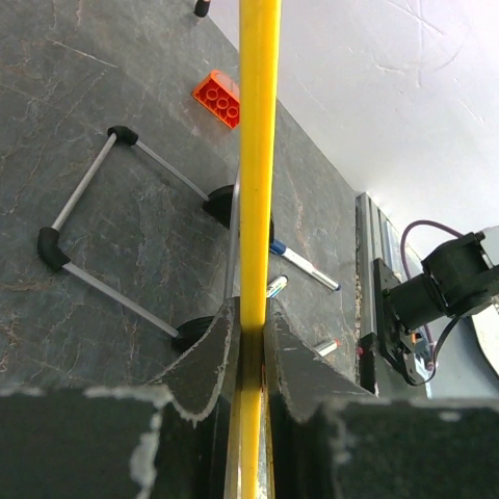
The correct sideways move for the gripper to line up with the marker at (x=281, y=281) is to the right.
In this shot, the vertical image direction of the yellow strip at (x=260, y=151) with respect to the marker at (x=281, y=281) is up.
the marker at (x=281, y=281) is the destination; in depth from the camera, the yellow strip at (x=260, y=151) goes farther
